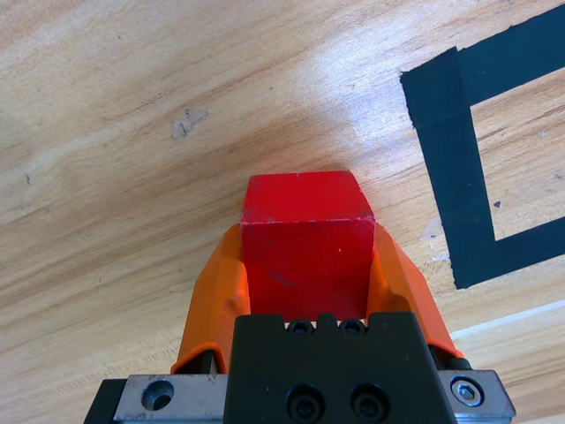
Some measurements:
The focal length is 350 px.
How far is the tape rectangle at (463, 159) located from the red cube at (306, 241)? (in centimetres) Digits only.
7.5

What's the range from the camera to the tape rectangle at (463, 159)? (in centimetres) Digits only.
13.4

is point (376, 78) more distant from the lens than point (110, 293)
No

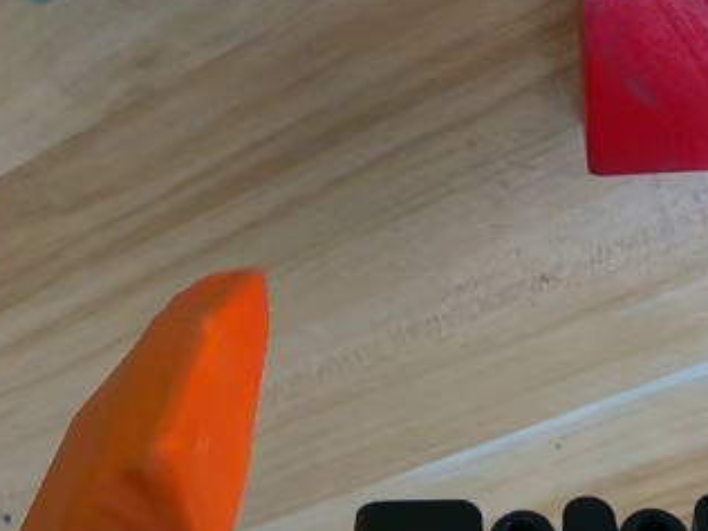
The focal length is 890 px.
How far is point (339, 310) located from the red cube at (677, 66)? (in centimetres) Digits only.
12.7

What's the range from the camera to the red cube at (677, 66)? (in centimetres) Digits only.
17.6

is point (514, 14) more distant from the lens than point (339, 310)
No

